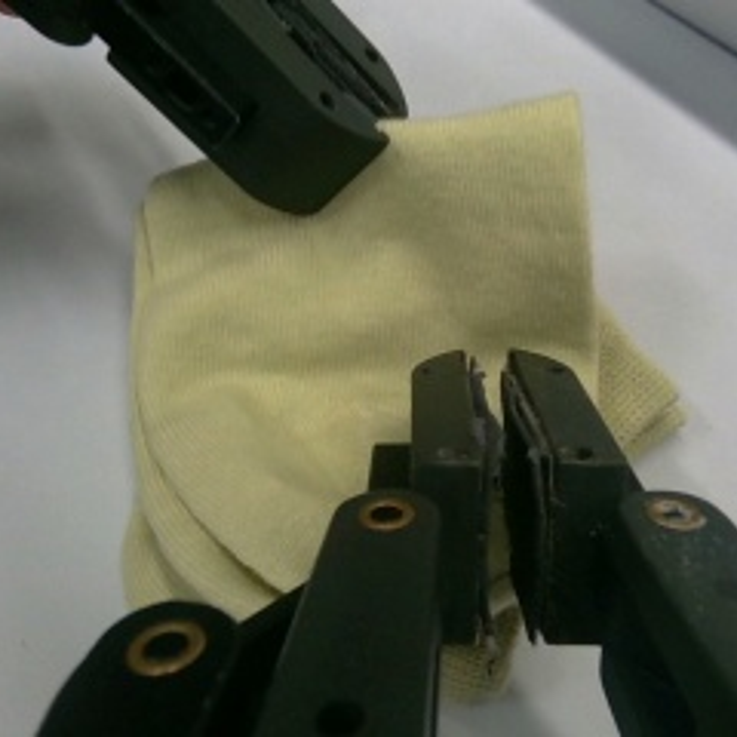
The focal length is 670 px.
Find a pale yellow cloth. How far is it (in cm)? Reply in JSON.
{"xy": [296, 308], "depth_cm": 10.8}
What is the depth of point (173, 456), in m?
0.105
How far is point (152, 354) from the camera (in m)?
0.114
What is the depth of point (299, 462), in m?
0.102
